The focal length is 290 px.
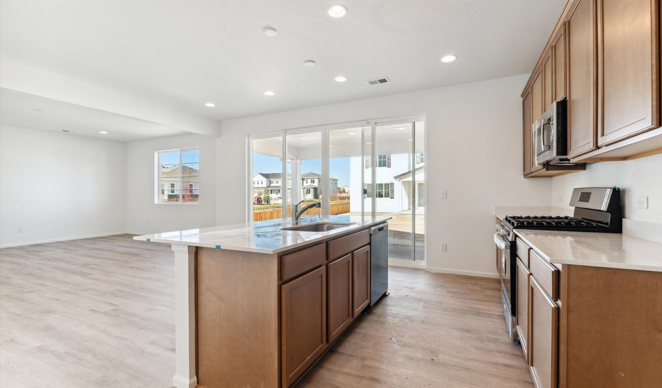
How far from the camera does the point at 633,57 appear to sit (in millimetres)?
1315

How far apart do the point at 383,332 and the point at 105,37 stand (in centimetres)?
382

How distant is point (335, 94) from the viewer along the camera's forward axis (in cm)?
458

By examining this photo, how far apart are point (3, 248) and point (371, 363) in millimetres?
8204

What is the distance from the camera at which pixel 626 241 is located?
171 centimetres

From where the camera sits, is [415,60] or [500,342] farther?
[415,60]

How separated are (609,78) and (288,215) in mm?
4996

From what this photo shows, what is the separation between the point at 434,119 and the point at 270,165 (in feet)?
10.7

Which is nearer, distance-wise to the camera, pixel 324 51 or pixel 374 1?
pixel 374 1

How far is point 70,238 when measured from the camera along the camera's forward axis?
723cm

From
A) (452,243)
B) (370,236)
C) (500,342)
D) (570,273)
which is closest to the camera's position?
(570,273)

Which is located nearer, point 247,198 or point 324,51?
point 324,51

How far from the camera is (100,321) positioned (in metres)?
2.70

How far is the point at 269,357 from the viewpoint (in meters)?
1.59

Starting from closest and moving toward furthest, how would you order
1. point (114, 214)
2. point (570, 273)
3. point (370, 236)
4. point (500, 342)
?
1. point (570, 273)
2. point (500, 342)
3. point (370, 236)
4. point (114, 214)

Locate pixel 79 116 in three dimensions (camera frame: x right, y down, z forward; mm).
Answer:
(-4680, -1448, 5434)

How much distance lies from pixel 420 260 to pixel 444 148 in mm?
1745

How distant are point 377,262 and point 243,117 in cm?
442

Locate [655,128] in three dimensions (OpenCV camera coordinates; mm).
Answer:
(1325, -268, 1191)

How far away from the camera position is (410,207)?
182 inches

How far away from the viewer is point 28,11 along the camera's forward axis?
8.02ft

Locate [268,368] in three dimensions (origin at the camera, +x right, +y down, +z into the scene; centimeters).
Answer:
(-34, 95, 159)

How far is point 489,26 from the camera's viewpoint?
2748 mm
